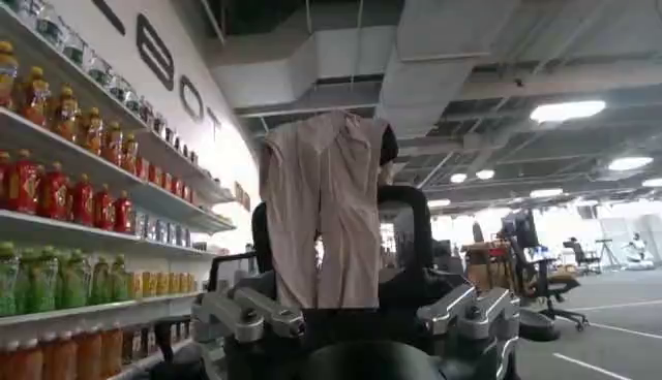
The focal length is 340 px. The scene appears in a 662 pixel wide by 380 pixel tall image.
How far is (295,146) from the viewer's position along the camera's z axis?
834 millimetres

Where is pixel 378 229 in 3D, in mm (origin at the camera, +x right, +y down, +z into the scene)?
(98, 76, 788)

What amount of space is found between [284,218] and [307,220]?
0.175ft

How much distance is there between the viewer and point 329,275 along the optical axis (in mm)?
760

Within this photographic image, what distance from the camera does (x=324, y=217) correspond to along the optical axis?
2.599 feet

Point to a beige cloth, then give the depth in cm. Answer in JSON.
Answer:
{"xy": [323, 208], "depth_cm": 79.7}

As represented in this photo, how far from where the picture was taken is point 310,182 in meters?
0.815

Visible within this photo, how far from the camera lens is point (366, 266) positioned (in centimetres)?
75.7

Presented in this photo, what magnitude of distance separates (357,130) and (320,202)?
200mm

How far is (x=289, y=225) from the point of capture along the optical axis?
0.779 metres

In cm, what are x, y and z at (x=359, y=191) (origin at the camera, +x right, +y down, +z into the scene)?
(5.7, -1.2, 81.3)

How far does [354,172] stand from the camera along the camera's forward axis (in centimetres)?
82.6

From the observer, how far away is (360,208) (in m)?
0.791

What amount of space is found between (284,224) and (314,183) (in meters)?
0.121

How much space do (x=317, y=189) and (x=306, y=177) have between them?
0.132ft
